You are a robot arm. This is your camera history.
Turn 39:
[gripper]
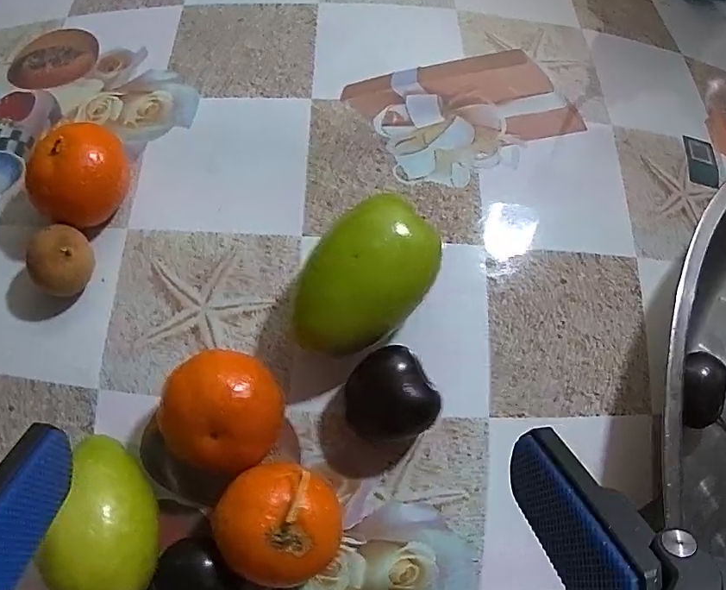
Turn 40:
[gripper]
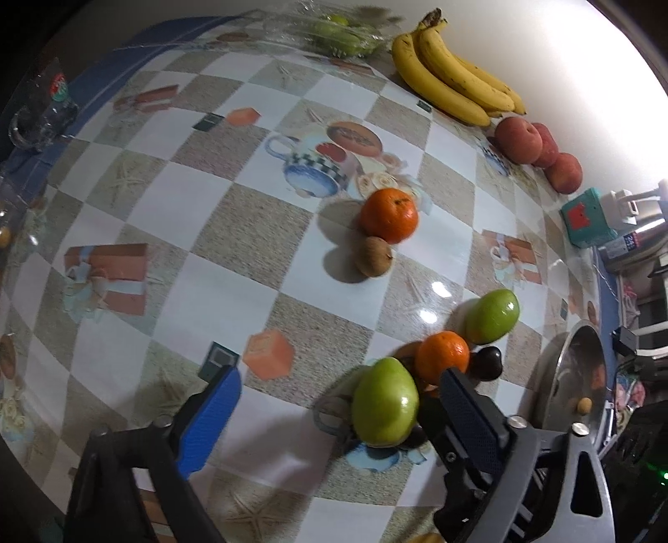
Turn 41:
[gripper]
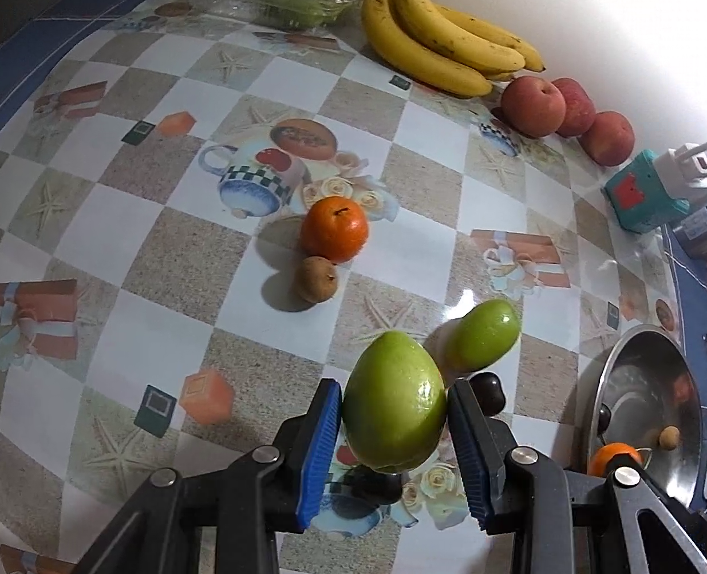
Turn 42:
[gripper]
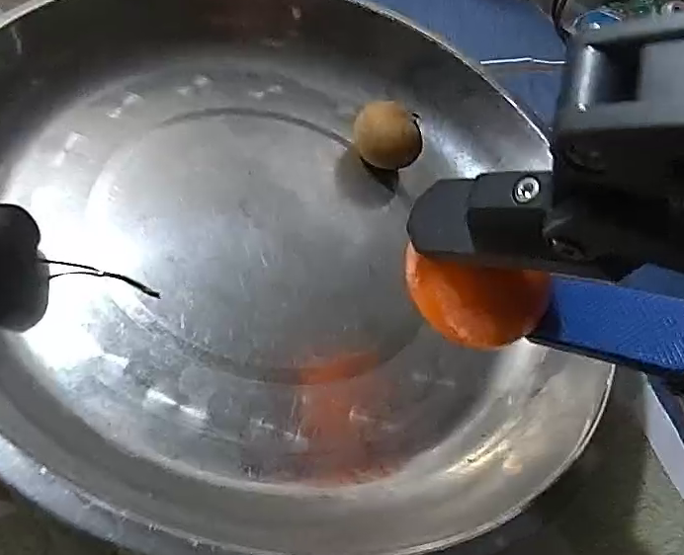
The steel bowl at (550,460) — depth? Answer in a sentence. The estimated depth of the steel bowl at (550,460) from the camera is 6.2 inches.
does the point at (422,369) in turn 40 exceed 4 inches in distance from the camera Yes
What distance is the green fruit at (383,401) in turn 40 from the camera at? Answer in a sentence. Relative to the camera, the green fruit at (383,401) in turn 40 sits at a depth of 4.9 inches.
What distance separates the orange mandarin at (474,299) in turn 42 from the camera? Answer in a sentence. Relative to the camera, the orange mandarin at (474,299) in turn 42 sits at a depth of 5.4 inches.
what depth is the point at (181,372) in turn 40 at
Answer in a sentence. The estimated depth of the point at (181,372) in turn 40 from the camera is 5.1 inches.
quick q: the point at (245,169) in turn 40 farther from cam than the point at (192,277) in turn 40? Yes
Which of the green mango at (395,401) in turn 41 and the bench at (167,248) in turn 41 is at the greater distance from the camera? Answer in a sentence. Comparing the green mango at (395,401) in turn 41 with the bench at (167,248) in turn 41, the object at greater depth is the bench.
